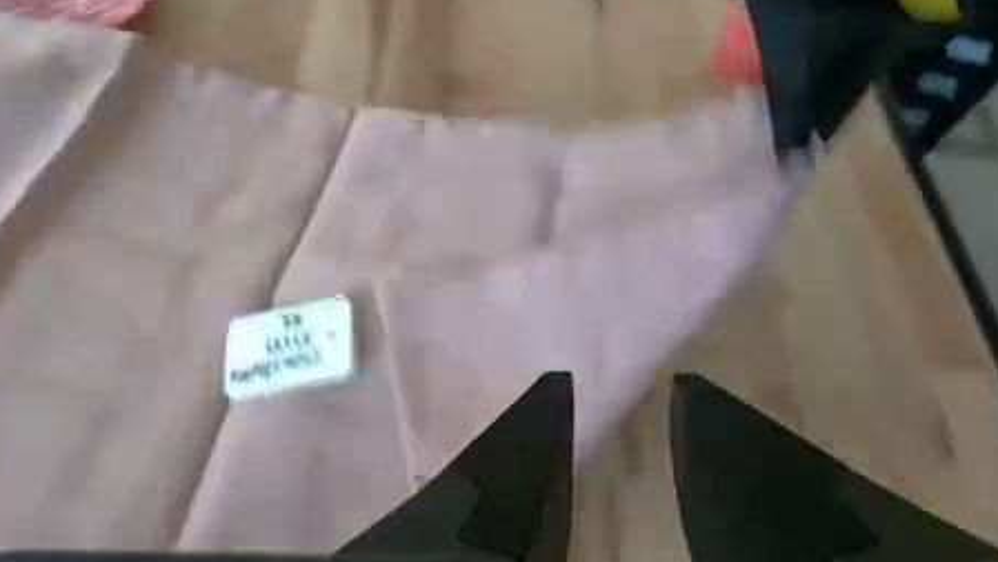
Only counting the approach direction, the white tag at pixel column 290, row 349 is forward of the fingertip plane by 157 mm.
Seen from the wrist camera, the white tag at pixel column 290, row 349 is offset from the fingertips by 114 mm left.
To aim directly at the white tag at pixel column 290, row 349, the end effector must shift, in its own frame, down.
